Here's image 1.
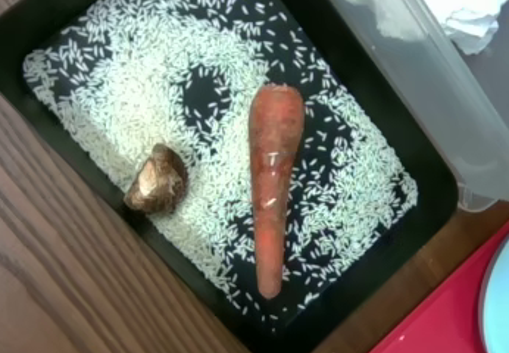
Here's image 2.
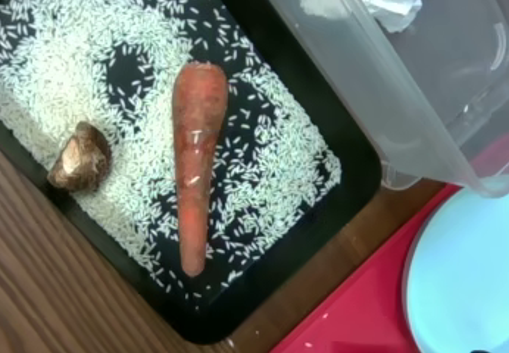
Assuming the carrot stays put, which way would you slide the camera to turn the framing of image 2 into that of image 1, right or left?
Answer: left
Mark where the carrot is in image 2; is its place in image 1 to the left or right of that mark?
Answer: right
